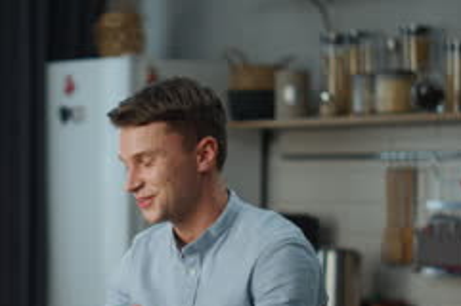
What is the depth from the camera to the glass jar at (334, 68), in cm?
471.1
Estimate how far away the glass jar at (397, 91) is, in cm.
441.8
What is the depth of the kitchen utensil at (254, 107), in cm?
493.8
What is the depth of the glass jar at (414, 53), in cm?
452.7
